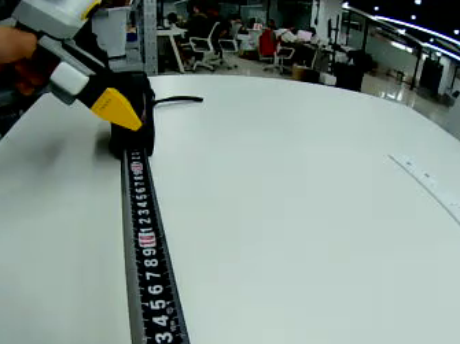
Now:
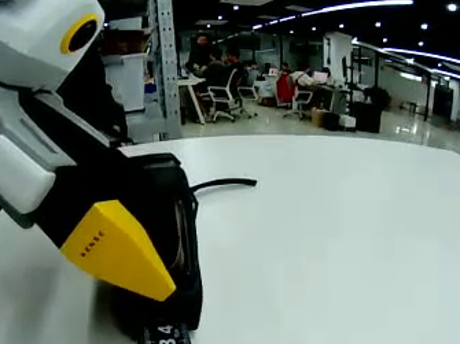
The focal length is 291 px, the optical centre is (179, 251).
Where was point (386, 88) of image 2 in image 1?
[372, 53]
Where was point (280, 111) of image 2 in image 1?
[261, 64]
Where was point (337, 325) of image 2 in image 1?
[232, 160]
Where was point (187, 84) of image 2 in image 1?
[168, 34]
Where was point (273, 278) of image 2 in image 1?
[198, 142]
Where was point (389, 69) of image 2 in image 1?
[379, 36]
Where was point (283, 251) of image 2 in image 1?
[208, 132]
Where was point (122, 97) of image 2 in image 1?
[106, 45]
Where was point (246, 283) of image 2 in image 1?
[181, 143]
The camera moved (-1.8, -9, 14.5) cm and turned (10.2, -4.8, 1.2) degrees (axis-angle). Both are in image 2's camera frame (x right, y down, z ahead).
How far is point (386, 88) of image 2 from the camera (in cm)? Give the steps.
In image 1: (372, 53)
Lens distortion: too large to triangulate
Estimated depth ≈ 391.9 cm
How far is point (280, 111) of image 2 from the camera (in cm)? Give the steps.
In image 1: (261, 64)
Lens distortion: too large to triangulate
Estimated depth ≈ 455.4 cm
